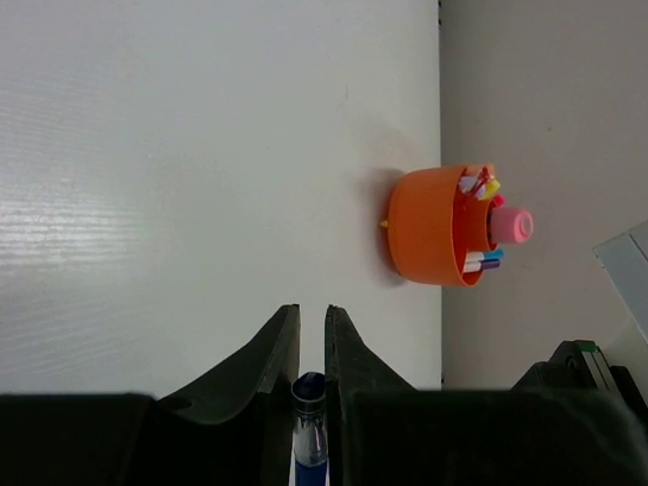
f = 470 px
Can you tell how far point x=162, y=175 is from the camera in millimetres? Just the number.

316

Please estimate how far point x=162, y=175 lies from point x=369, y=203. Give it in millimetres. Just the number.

283

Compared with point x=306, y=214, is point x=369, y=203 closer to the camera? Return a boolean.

False

